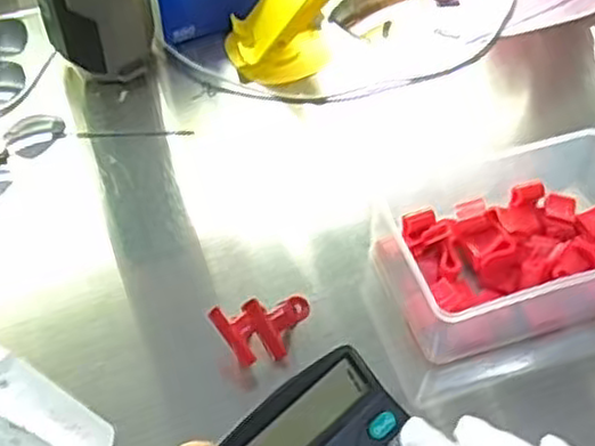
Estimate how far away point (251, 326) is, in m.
0.447
